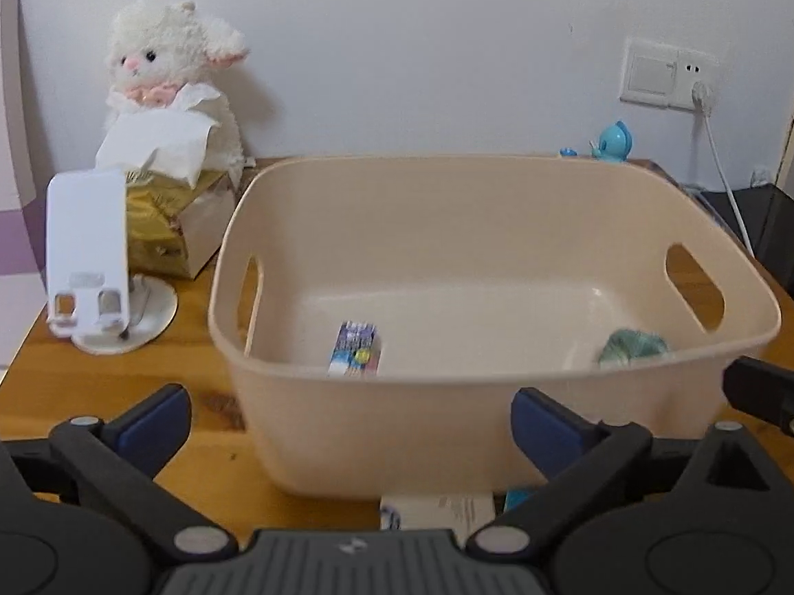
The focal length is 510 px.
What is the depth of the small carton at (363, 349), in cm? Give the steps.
Physical size ≈ 2.9 cm
Edge pixels: (334, 346), (379, 351)
Apparent size = √((379 − 334)² + (351 − 346)²) = 45 px
Distance from the camera = focal length × physical size ÷ apparent size = 510 × 2.9 ÷ 45 = 32.9 cm
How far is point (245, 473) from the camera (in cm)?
28.1
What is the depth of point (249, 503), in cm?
26.4
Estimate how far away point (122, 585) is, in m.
0.048
